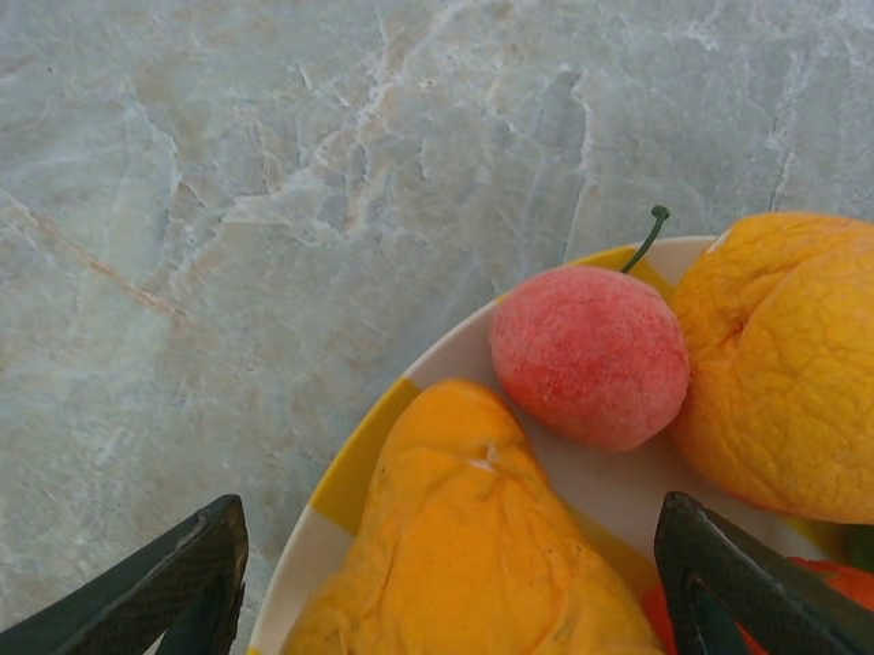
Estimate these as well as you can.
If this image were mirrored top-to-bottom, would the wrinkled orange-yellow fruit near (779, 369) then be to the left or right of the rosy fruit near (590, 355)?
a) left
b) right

b)

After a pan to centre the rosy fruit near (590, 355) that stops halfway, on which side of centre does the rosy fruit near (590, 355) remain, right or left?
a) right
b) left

a)

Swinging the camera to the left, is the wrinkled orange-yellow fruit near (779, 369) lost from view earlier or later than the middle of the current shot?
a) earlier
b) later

a)

